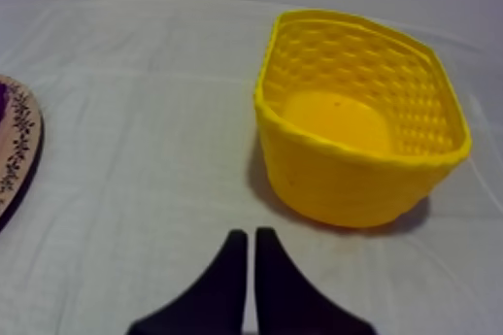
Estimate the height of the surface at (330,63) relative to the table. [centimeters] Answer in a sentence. Its height is 4.3 centimetres.
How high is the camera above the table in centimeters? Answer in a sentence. It's 26.4 centimetres up.
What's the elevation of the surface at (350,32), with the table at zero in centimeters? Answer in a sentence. Its height is 8.5 centimetres.
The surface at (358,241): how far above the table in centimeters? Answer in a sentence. It's 0.0 centimetres up.
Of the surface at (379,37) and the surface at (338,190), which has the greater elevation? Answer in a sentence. It's the surface at (379,37).
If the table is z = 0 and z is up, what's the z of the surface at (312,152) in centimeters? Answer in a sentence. Its height is 9.2 centimetres.
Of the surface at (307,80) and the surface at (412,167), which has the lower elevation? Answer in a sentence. The surface at (307,80) is lower.
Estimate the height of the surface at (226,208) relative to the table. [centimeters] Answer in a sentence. It's 0.0 centimetres up.
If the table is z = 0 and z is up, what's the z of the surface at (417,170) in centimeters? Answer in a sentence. It's 9.6 centimetres up.
